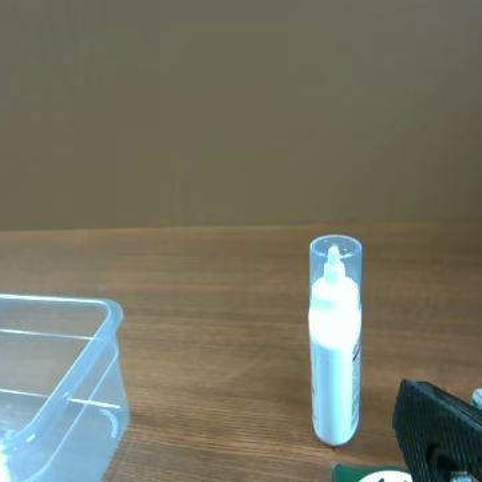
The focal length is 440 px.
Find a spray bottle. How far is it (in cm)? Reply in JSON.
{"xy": [334, 249], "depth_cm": 25.0}
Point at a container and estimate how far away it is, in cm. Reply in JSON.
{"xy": [31, 343], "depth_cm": 34.7}
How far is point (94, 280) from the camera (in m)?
0.55
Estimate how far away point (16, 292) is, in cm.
55.2
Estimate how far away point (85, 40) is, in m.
0.58
